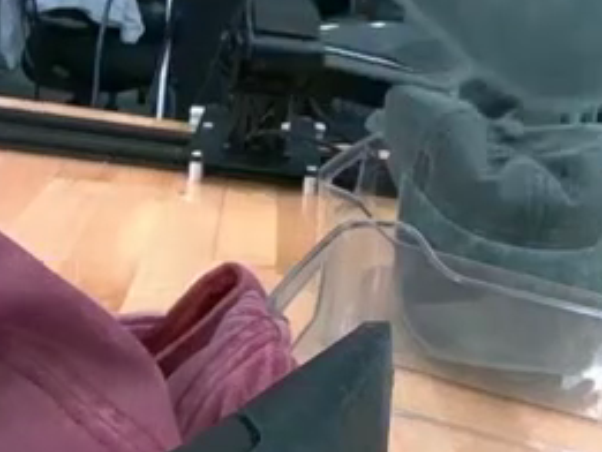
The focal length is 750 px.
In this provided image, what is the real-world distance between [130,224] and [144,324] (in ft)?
1.087

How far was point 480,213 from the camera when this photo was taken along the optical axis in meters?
0.419

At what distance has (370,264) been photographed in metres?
0.422

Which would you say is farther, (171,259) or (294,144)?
(294,144)

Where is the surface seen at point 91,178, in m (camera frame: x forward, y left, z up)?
(0.704, 0.178, 0.042)

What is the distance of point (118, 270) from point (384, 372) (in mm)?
472

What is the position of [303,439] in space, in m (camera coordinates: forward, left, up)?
(0.069, 0.000, -0.019)

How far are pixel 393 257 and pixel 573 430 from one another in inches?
5.64

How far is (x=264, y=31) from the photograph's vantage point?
0.700 meters

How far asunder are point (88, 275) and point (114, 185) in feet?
0.572

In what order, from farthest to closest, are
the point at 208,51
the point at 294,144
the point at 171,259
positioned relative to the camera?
the point at 208,51, the point at 294,144, the point at 171,259

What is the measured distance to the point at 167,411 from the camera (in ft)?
0.775

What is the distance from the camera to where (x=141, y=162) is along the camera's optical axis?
75.5cm

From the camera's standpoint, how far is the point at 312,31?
0.701 meters

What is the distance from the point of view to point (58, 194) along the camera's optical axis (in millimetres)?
660

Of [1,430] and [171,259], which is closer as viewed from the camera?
[1,430]

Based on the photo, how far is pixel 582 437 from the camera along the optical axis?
40.0cm

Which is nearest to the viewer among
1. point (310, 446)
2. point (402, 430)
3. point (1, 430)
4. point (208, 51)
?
point (310, 446)

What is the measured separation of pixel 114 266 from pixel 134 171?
195mm

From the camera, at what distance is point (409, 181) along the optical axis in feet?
1.476

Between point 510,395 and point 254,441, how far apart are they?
15.42 inches

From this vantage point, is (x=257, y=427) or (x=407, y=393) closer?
(x=257, y=427)

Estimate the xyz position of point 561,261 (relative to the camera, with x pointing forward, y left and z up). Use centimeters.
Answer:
(41.0, -14.9, -2.1)
